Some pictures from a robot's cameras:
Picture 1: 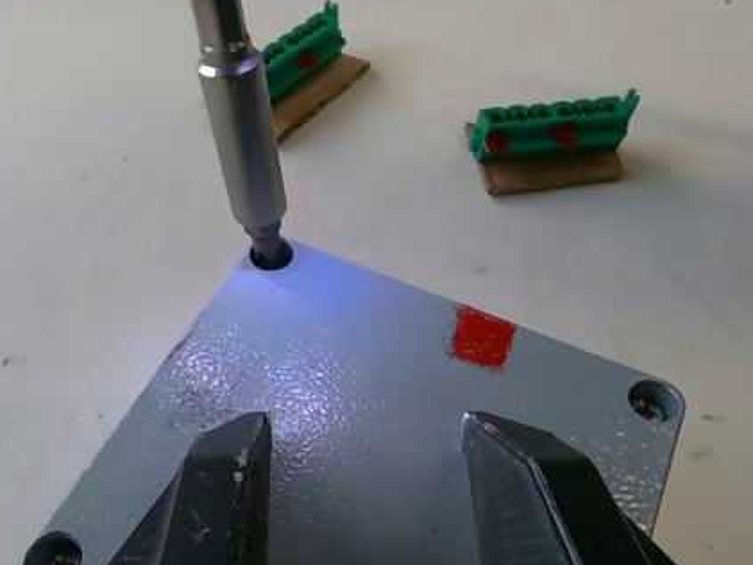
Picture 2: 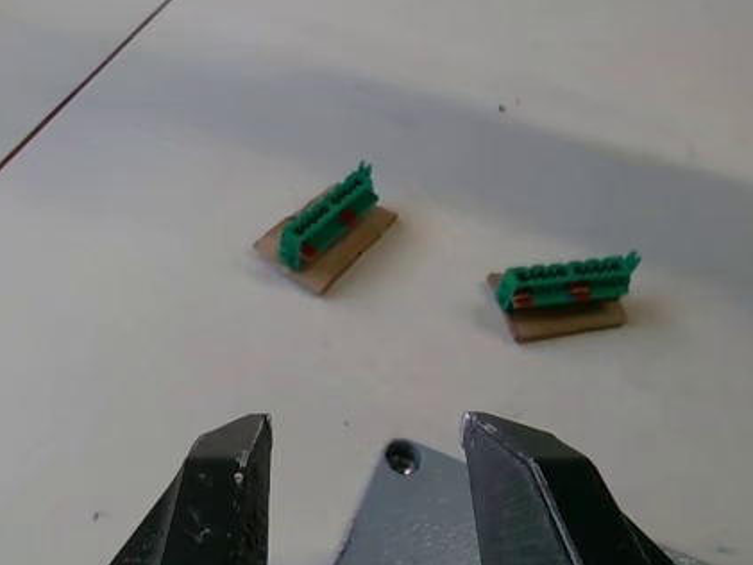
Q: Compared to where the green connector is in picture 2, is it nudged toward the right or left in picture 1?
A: right
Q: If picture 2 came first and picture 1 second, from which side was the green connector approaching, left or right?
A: left
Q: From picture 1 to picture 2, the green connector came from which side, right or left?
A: right
